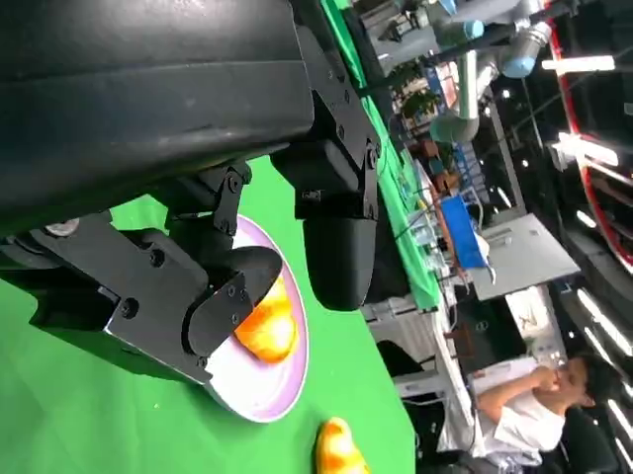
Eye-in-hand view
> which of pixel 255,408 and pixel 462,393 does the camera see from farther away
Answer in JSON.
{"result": "pixel 462,393"}
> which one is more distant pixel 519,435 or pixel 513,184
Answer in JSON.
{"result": "pixel 513,184"}
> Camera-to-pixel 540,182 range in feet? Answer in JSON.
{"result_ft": 16}
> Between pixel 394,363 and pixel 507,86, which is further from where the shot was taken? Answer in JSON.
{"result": "pixel 507,86"}
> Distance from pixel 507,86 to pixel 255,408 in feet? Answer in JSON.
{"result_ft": 18}
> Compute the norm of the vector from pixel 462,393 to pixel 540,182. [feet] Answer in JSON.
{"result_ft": 15}
